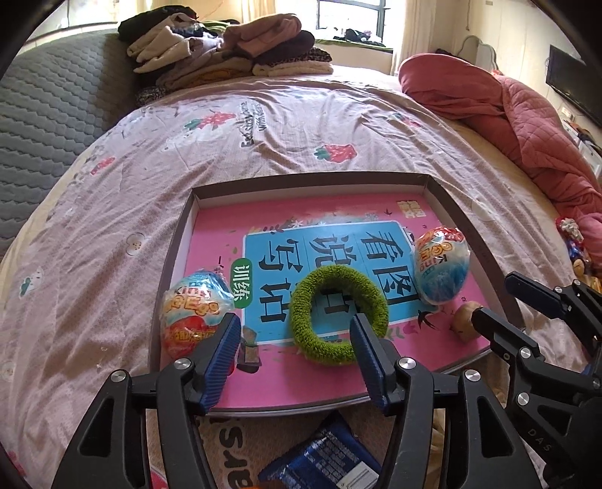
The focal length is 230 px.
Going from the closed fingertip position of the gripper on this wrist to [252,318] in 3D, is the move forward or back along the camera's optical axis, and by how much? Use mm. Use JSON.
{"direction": "forward", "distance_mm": 46}

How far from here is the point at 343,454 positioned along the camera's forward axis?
0.318ft

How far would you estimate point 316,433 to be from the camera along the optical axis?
11.0 cm

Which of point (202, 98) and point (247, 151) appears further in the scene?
point (202, 98)

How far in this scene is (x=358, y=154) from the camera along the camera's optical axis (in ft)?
1.109

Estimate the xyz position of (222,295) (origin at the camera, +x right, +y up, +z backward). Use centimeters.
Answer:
(-5.0, -2.5, -14.8)

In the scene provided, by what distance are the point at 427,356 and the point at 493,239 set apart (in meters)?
0.207

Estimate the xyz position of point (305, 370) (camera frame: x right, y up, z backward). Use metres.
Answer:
(0.006, -0.079, -0.150)

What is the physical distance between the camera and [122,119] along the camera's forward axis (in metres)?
0.543

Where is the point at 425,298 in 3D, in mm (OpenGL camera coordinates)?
(105, -33, -167)

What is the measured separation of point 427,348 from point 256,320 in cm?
13.9

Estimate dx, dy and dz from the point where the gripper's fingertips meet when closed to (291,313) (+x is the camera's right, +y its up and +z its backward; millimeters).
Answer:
(-4, -4, -30)

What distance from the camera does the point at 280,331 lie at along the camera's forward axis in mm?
169

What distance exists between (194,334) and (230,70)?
1173 millimetres

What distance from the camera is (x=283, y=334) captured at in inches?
6.61

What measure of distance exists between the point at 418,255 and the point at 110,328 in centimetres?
28.6

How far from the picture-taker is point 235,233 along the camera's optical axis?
0.766 feet

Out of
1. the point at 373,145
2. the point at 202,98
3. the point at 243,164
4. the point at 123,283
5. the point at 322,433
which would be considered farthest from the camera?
the point at 202,98

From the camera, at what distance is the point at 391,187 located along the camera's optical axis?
0.878 ft

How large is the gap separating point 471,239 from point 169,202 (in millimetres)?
362

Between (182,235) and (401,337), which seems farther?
(182,235)

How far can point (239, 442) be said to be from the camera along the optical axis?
0.117 metres

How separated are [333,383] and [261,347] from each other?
5.9 cm

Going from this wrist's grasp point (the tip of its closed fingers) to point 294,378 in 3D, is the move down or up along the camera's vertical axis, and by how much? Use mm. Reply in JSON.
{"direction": "down", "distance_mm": 49}

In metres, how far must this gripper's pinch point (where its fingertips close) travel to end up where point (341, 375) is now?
0.060

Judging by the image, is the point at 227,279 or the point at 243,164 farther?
the point at 243,164

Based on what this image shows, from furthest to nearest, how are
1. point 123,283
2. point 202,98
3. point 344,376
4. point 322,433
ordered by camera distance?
point 202,98, point 123,283, point 344,376, point 322,433
